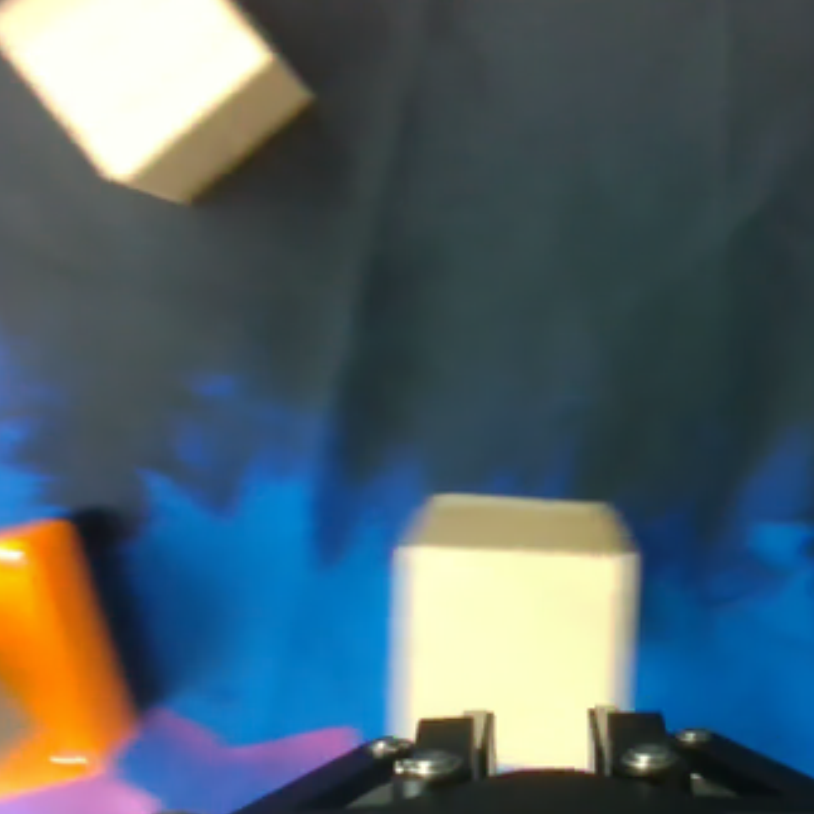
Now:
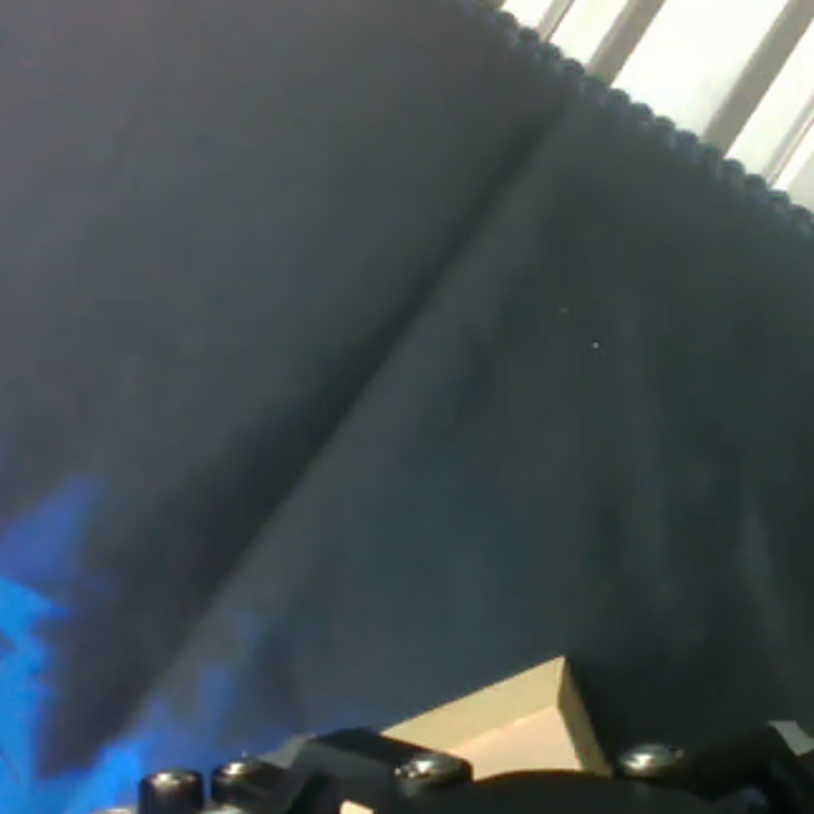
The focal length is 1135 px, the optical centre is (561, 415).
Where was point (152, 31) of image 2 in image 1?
[726, 51]
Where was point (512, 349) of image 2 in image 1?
out of view
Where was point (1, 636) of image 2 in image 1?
[771, 569]
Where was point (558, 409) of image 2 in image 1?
out of view
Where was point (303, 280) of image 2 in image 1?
out of view
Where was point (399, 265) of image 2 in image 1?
out of view
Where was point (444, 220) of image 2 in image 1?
out of view
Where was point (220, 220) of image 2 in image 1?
out of view
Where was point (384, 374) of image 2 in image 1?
out of view
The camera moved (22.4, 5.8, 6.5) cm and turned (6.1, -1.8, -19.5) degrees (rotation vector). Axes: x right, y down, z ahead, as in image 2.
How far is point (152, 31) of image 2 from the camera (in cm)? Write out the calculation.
Same point in image 1: (726, 51)
Lens distortion: small
Without the rotation = (726, 51) rotated by (-6.1, 1.8, 19.5) degrees = (848, 256)
Shift in x = 848 - 152 = 696 px
Pixels from centre = 848 - 561 = 287 px
Depth = (focal length * move right - pixels from centre * move ahead) / shift = (1135 * 22.4 - 287 * 6.5) / 696 = (25424 - 1865.5) / 696 = 23558.5 / 696 = 33.8 cm
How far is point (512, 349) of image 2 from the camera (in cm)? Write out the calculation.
Same point in image 1: out of view, so can't triangulate
Depth by eye ≈ 33.4 cm
